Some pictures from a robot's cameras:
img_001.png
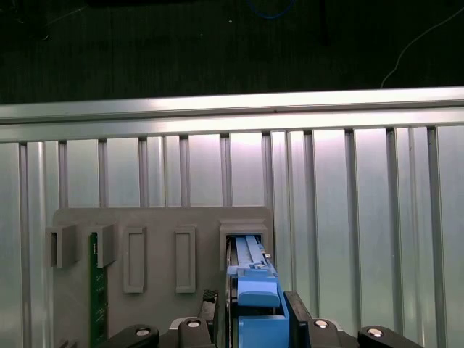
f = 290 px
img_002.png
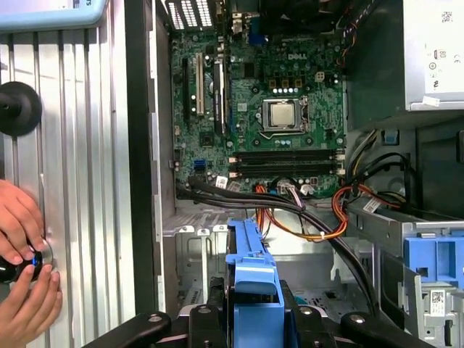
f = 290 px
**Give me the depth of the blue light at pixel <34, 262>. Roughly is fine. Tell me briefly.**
416 millimetres or so.

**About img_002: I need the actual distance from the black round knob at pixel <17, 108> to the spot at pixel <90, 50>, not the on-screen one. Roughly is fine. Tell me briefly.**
About 138 millimetres.

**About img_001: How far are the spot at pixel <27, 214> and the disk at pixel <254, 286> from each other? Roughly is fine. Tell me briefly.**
Roughly 258 millimetres.

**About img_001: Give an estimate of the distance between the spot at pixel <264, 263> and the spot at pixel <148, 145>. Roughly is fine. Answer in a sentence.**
I get 171 millimetres.

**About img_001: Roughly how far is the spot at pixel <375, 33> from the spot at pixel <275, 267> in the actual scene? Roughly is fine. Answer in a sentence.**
That's roughly 1171 millimetres.

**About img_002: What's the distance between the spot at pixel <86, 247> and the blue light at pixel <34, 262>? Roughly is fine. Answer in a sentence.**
I get 71 millimetres.

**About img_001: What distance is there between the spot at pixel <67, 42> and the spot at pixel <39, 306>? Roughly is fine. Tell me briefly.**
1139 millimetres

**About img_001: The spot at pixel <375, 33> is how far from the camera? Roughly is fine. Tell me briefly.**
Estimated at 1102 millimetres.

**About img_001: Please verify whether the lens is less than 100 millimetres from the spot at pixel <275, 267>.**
nope

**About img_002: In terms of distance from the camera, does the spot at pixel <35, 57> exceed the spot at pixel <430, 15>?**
yep

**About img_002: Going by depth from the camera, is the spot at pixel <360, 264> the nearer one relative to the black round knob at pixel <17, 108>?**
yep

